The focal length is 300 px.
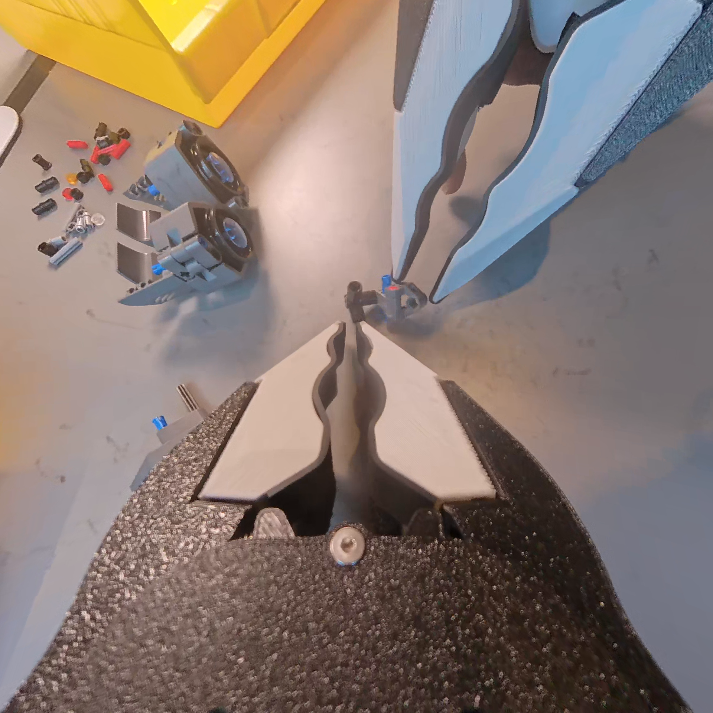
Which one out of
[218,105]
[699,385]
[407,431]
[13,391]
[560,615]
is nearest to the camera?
[560,615]

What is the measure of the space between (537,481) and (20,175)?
39.2cm

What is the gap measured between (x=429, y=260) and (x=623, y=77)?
0.092 metres

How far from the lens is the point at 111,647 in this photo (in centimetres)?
4.1

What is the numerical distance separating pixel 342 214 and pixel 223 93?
12.5cm

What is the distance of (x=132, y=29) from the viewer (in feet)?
0.533

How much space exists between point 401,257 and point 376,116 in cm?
13.0

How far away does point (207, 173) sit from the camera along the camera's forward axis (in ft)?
0.510

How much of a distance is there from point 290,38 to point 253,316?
0.225 metres

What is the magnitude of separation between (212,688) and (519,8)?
0.162 m

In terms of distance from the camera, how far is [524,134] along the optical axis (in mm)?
175

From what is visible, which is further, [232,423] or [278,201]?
[278,201]

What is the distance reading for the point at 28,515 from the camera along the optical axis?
0.526ft

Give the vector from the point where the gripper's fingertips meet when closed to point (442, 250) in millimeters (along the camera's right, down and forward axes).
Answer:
(47, -44, 12)

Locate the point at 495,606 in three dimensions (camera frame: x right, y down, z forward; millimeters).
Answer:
(21, 38, 45)

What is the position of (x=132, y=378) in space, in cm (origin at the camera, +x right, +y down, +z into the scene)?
(-13.0, 1.3, 17.4)

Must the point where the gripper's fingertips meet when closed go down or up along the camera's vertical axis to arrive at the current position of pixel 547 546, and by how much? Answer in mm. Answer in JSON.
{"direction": "down", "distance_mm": 50}

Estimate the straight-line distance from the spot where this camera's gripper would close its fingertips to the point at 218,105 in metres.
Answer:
0.190

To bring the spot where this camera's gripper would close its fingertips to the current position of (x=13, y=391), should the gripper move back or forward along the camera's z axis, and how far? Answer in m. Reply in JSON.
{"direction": "forward", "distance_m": 0.031}

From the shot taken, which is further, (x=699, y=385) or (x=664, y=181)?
(x=664, y=181)

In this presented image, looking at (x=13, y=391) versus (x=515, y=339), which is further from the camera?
(x=13, y=391)

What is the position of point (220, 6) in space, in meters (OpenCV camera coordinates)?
(-0.076, -0.194, 0.166)

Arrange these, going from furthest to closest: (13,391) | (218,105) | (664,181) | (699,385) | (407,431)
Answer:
(218,105), (13,391), (664,181), (699,385), (407,431)

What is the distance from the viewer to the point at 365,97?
0.665 feet

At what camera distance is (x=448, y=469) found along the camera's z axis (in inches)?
2.74

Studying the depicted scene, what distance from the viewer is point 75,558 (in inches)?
5.92

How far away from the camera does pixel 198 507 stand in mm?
62
